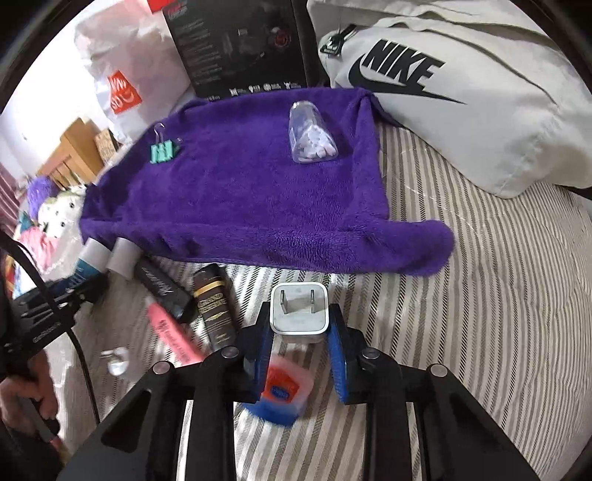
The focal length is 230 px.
Question: Distance of the bed at pixel (481, 314) from the lens?
a. 3.1 cm b. 1.6 cm c. 5.8 cm d. 11.1 cm
Answer: d.

Question: Depth of the spot at pixel (401, 130) from the viewer?
a. 13.3 cm b. 21.2 cm
Answer: b.

Question: distance from camera to the spot at pixel (201, 77)?
a. 27.8 cm b. 17.3 cm
Answer: a.

Question: What's farther from the viewpoint: the spot at pixel (252, 384) or the spot at pixel (113, 328)?
a. the spot at pixel (252, 384) b. the spot at pixel (113, 328)
Answer: b.

Question: Camera distance of the spot at pixel (120, 245)?
a. 34.2 cm b. 15.7 cm
Answer: b.

